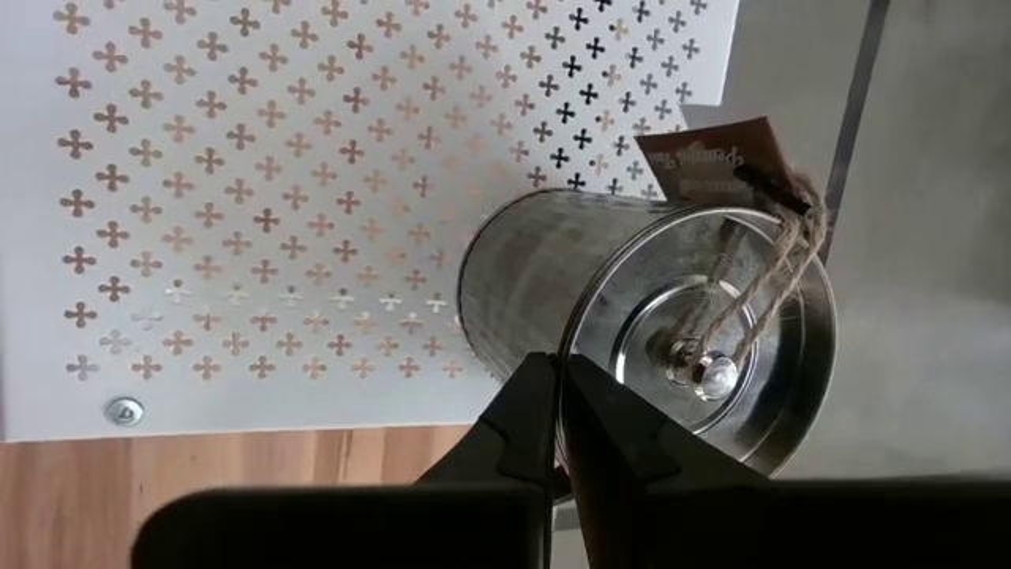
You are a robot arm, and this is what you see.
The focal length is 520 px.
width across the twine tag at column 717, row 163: 0.019 meters
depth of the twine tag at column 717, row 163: 0.122 meters
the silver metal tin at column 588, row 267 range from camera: 0.120 meters
